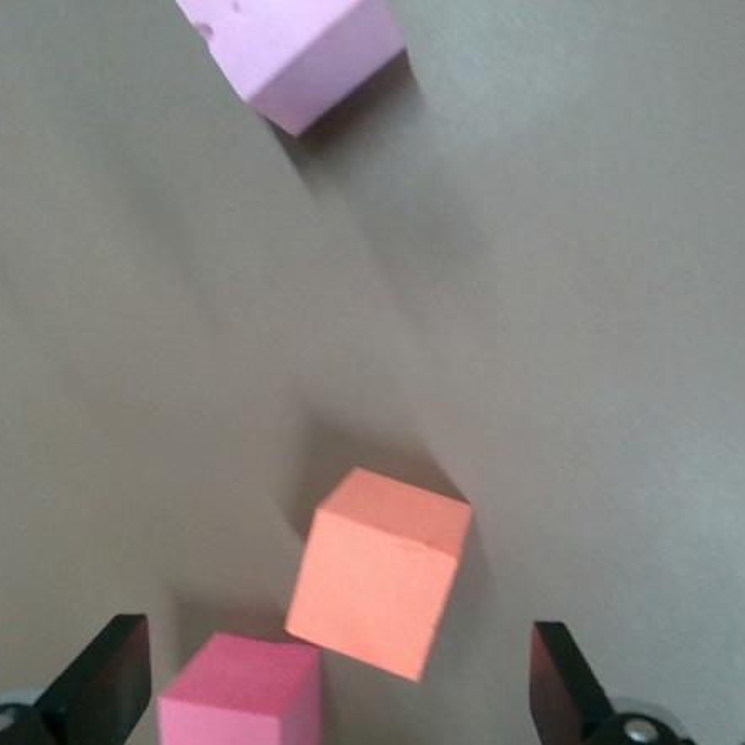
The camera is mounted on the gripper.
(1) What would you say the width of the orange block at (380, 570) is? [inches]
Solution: Approximately 2.4 inches.
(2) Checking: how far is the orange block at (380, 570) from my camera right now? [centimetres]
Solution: That's 26.1 centimetres.
